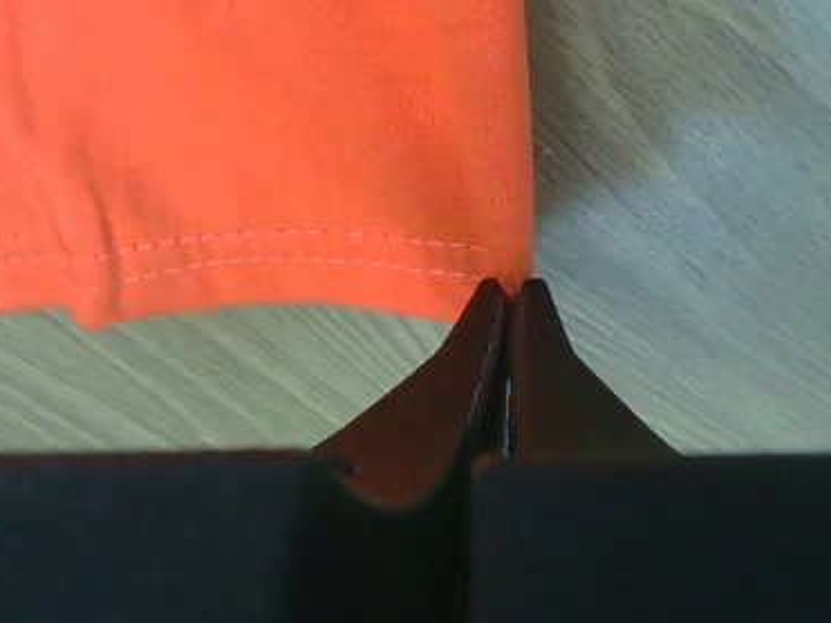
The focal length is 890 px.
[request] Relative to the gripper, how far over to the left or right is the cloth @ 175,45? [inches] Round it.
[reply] 2 in to the left, roughly.
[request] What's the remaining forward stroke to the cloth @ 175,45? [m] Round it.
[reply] About 0.04 m, forward only.
